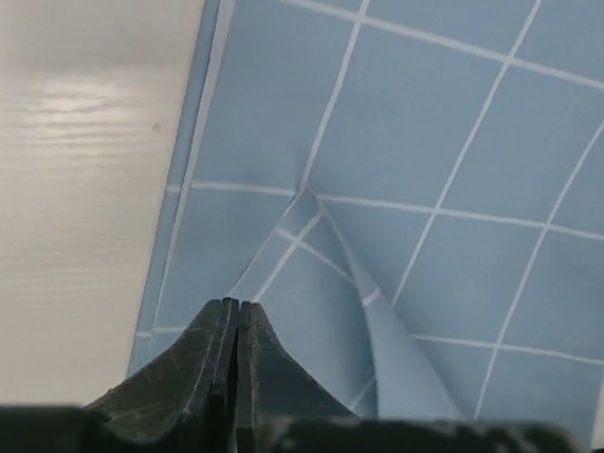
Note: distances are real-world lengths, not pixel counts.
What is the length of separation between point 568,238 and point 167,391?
331 millimetres

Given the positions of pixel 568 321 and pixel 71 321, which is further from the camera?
pixel 568 321

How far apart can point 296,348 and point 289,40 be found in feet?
0.560

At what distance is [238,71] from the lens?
0.747 feet

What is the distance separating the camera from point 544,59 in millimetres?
283

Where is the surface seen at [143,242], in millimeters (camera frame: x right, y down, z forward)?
(-72, 7, 252)

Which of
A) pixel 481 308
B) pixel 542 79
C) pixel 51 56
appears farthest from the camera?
pixel 481 308

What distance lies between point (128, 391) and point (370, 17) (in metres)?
0.199

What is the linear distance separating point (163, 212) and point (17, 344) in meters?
0.096

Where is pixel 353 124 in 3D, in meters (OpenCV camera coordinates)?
(0.023, -0.046, 0.261)

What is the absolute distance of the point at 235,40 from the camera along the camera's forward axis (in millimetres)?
221

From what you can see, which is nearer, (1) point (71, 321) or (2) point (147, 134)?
(2) point (147, 134)

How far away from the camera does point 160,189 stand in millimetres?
241

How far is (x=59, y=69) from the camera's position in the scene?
0.201m

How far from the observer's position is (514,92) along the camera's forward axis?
0.287 metres

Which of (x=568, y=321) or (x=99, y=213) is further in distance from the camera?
(x=568, y=321)

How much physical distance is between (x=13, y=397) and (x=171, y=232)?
0.121m

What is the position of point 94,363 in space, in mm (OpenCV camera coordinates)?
(-106, 70, 277)

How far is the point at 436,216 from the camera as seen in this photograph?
1.018 ft

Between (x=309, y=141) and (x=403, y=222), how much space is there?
78mm

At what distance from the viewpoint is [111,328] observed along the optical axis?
0.886 feet

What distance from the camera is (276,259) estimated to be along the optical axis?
286mm

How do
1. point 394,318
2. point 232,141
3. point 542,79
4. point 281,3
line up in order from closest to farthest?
point 281,3, point 232,141, point 542,79, point 394,318
